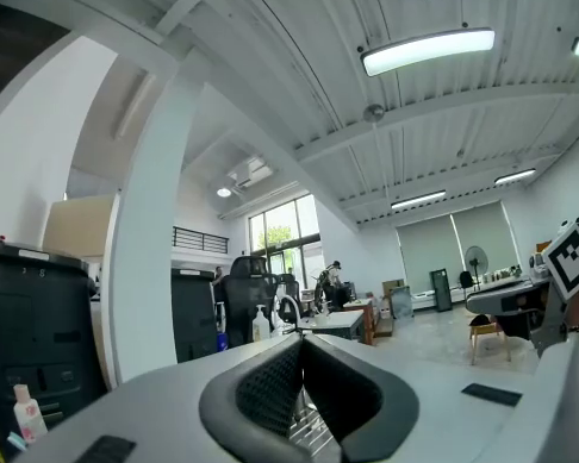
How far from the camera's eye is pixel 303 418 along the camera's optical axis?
0.875m

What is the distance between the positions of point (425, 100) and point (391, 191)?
6.919 ft

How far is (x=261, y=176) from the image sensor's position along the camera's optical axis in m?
6.741

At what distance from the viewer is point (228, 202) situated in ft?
25.398

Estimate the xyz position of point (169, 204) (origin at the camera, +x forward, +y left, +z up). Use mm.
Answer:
(711, 515, 126)

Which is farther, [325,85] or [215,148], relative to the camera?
[215,148]

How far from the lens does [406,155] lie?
251.9 centimetres

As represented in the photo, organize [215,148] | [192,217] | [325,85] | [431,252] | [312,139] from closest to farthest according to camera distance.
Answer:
1. [325,85]
2. [312,139]
3. [431,252]
4. [215,148]
5. [192,217]

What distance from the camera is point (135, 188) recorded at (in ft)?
1.926

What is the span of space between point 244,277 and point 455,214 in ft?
19.936

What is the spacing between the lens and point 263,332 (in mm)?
960

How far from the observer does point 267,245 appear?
7.186 m

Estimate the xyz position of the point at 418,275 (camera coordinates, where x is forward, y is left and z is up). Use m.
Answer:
(4.378, -3.712, -1.208)

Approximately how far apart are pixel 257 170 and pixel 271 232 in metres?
2.428

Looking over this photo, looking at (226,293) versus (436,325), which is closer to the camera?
(226,293)

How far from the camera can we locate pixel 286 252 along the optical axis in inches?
266.61

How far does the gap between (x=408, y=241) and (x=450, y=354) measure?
3681 mm
